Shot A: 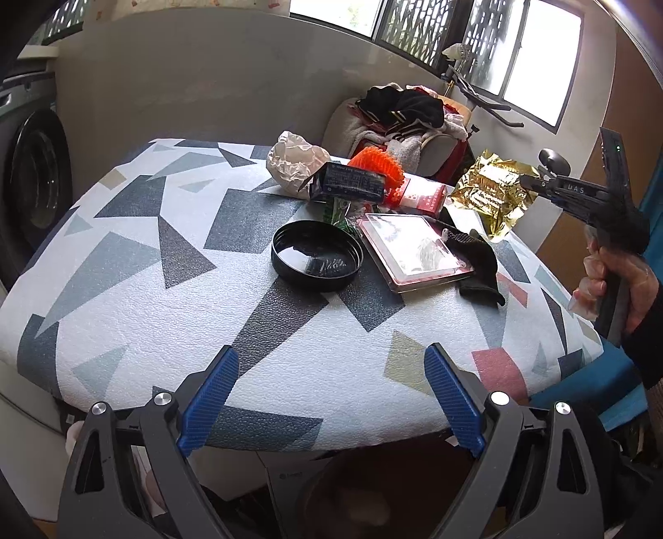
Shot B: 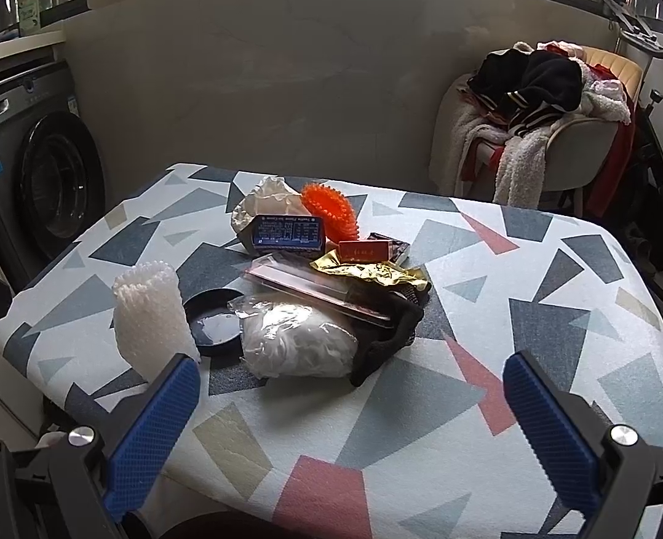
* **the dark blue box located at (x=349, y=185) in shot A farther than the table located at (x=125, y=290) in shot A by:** 122 millimetres
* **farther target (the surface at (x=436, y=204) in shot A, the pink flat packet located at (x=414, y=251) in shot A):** the surface at (x=436, y=204) in shot A
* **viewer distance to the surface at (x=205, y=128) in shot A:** 874 millimetres
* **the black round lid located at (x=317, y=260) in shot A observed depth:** 263 millimetres
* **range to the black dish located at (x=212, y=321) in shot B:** 432 millimetres
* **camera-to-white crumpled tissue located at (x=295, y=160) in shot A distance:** 371 millimetres
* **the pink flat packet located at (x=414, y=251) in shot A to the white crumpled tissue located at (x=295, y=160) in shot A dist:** 234 millimetres
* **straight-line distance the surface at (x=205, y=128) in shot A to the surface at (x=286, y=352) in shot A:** 1107 millimetres
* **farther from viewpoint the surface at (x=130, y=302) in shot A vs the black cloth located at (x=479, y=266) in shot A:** the black cloth located at (x=479, y=266) in shot A
